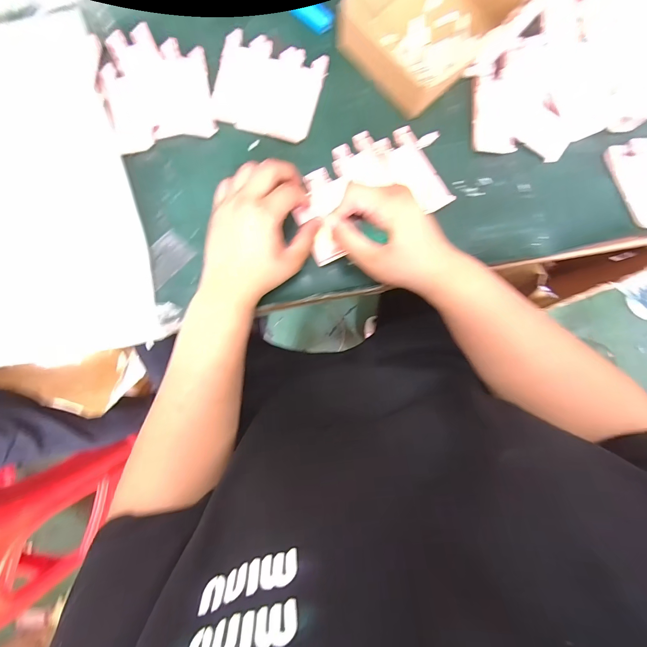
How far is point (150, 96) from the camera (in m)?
0.355
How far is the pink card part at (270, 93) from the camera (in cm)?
37.0
